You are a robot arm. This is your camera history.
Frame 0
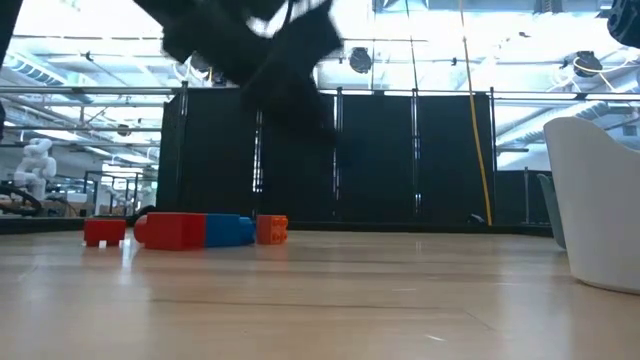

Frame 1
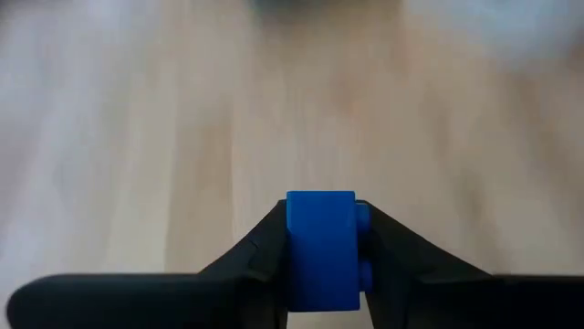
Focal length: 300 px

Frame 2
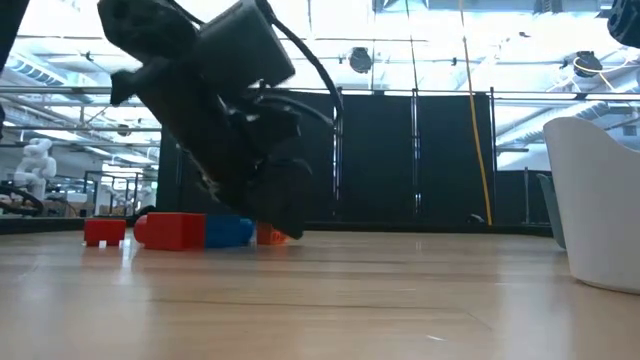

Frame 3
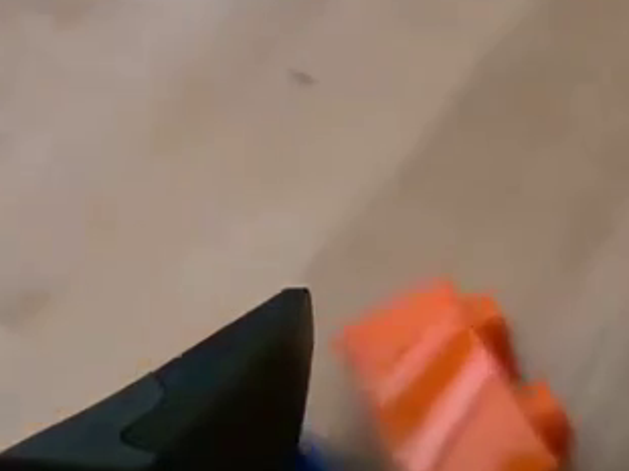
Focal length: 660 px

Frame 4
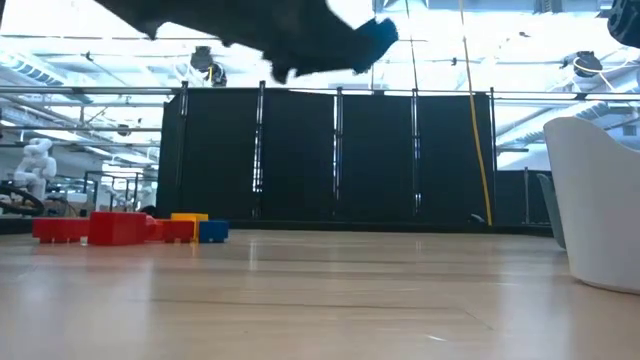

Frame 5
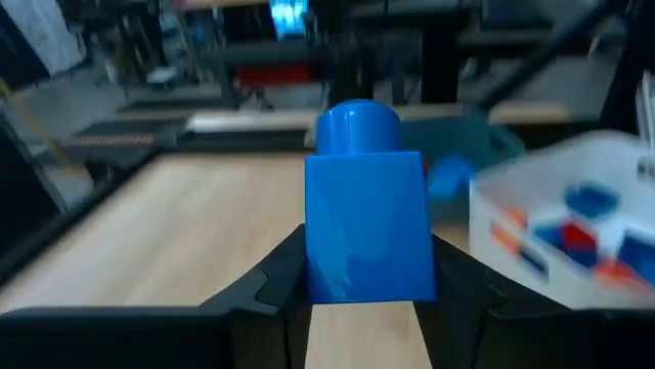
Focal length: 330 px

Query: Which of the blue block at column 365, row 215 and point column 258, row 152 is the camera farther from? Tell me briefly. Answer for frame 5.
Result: Farther: point column 258, row 152
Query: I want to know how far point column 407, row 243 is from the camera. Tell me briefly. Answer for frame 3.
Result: That's 14.2 centimetres.
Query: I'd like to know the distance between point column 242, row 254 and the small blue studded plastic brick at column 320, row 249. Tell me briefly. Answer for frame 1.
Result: 2.4 centimetres or so.
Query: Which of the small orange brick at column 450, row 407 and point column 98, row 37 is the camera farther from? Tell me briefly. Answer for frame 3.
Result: I think point column 98, row 37.
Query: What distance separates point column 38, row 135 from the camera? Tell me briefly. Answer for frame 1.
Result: 27.1 centimetres.
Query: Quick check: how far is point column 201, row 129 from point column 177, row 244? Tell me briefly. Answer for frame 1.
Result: Estimated: 9.0 centimetres.
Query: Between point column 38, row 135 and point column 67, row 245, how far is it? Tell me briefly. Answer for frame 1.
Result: About 12.7 centimetres, straight-line.
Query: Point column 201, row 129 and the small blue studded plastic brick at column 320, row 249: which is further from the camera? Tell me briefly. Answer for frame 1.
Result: Point column 201, row 129.
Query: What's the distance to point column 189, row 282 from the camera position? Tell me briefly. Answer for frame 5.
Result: 34.6 centimetres, roughly.
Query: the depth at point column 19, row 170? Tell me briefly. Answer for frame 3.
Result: I'd estimate 18.4 centimetres.
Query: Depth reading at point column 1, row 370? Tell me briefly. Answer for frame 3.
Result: About 15.7 centimetres from the camera.
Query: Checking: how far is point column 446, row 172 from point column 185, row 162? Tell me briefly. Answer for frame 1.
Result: Best guess: 18.0 centimetres.
